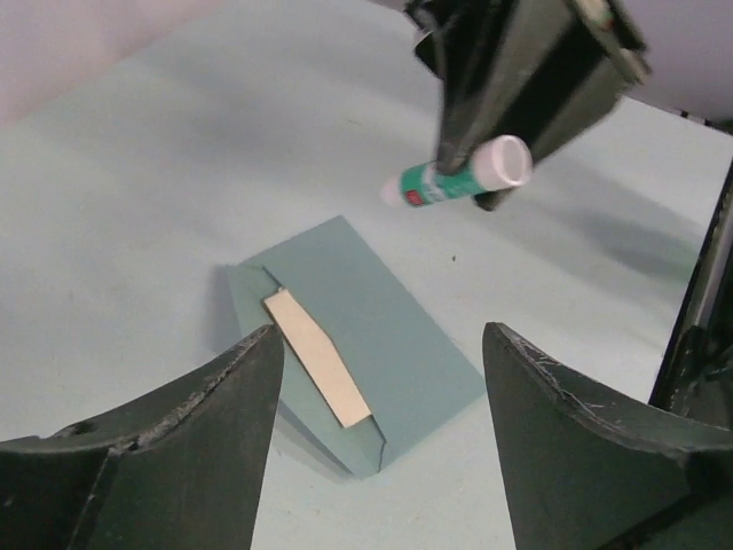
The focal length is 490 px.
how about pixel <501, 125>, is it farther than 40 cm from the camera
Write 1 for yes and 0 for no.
0

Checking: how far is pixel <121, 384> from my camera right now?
Pixel <121, 384> sits about 39 cm away.

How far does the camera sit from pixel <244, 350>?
Roughly 12 cm.

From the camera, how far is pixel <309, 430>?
Close to 37 cm.

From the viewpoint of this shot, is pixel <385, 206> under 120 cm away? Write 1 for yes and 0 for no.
1

